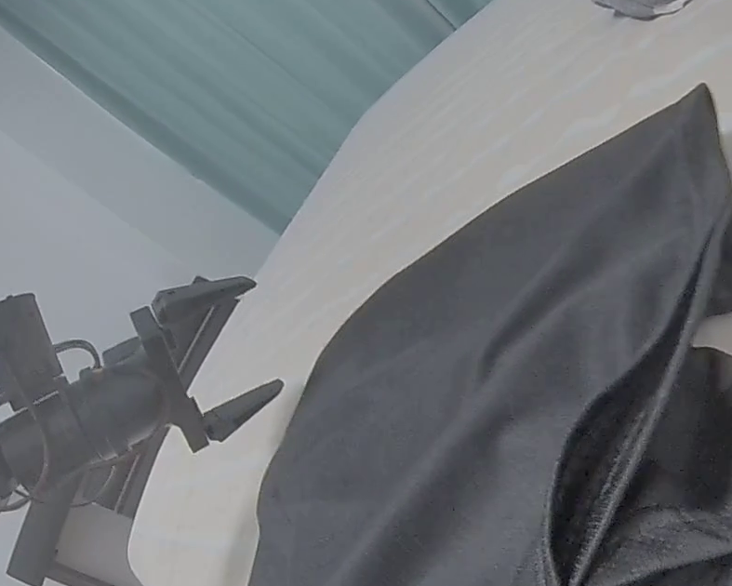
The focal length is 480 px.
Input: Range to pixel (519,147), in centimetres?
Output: Maybe 33.8cm.
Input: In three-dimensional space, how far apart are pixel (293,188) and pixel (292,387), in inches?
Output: Roughly 88.1in.
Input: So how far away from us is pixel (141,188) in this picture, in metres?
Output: 2.580m.
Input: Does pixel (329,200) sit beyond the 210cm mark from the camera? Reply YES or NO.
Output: NO
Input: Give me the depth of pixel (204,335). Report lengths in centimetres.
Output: Close to 248.6cm.
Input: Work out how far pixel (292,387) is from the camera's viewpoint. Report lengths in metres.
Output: It's about 0.454m away.
